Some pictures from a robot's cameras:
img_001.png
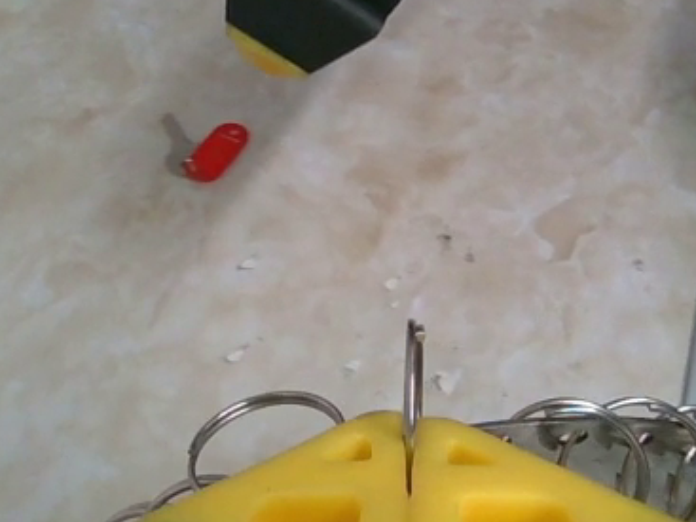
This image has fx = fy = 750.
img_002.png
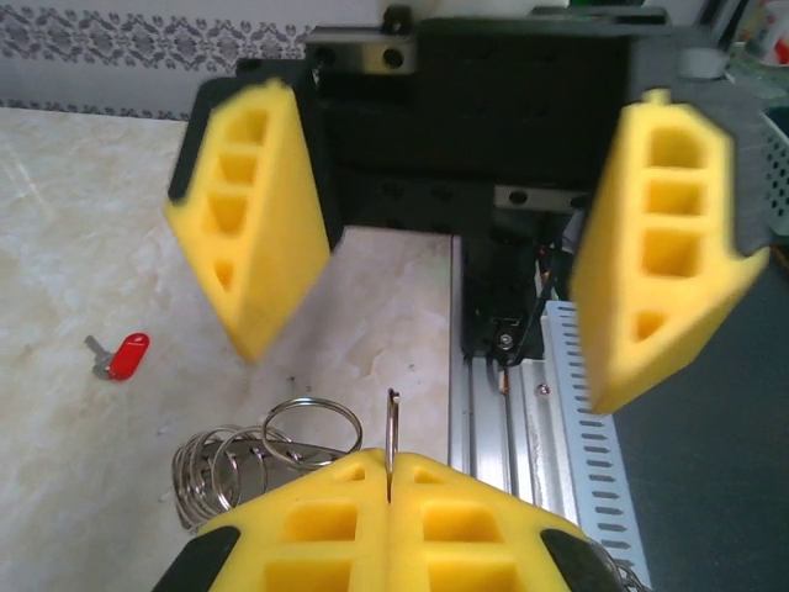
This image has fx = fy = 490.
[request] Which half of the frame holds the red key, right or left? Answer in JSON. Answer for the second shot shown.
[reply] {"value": "left"}
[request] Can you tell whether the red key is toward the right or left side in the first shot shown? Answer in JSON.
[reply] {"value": "left"}
